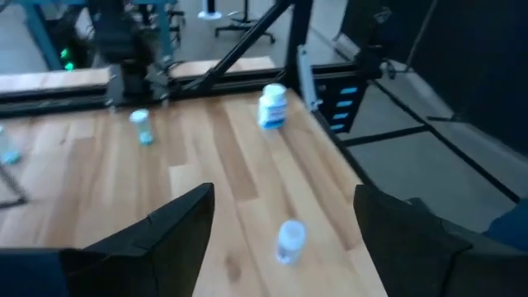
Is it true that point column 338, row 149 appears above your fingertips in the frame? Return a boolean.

true

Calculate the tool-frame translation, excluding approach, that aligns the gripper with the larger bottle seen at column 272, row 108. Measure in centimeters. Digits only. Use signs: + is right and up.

0.2, -4.5

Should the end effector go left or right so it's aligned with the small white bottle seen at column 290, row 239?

right

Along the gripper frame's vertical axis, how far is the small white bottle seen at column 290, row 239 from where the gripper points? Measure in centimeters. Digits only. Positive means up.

-15.3

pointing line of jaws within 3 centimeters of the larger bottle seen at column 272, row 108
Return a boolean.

false

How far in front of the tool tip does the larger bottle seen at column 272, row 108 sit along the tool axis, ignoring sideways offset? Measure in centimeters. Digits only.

42.2

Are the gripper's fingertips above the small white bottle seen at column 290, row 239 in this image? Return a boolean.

true

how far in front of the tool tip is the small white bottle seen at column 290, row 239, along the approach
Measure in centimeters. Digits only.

16.6

